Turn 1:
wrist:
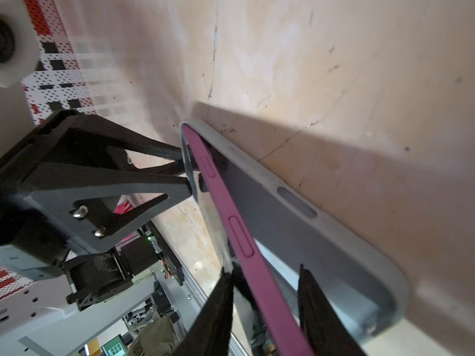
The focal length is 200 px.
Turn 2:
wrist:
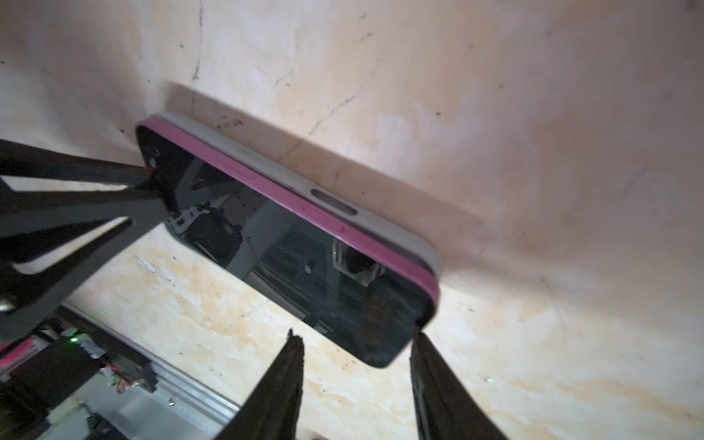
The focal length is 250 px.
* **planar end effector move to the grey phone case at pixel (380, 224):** right 11 mm / up 39 mm
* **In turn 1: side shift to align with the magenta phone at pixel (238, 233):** left 9 mm
